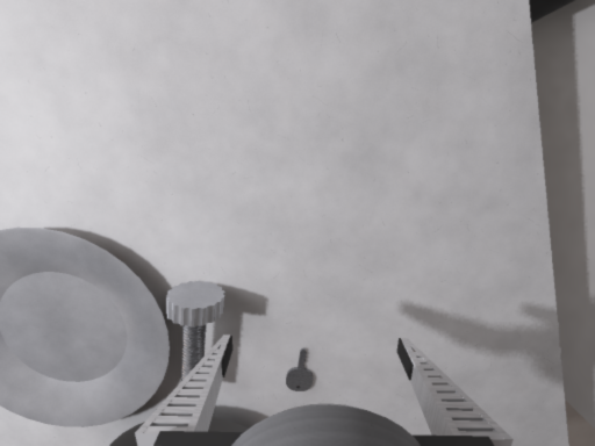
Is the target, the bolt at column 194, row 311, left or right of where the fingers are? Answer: It's left for the bolt at column 194, row 311.
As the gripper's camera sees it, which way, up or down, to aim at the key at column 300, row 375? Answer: I'd say down.
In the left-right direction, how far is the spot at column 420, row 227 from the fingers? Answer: 10.0 cm to the right or so.
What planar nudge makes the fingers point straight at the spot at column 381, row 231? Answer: About 6.6 cm to the right and 2.6 cm up.
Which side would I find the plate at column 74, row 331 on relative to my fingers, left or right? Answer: The plate at column 74, row 331? left.
